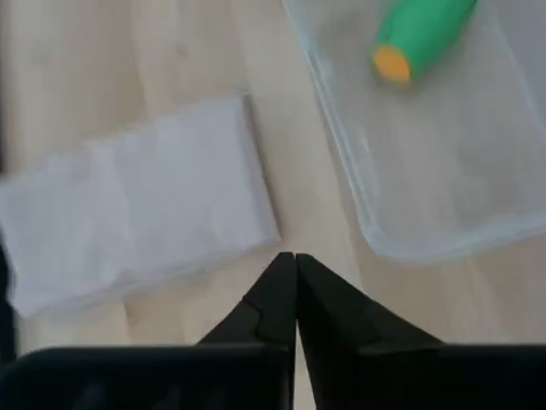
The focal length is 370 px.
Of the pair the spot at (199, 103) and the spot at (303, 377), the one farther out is the spot at (199, 103).
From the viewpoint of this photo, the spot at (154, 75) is three hundred eleven millimetres away.
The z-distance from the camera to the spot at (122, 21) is three hundred twenty-six millimetres.
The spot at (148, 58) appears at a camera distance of three hundred fifteen millimetres.
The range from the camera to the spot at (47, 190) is two hundred ninety-six millimetres.
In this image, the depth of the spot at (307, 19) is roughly two hundred eighty-three millimetres.
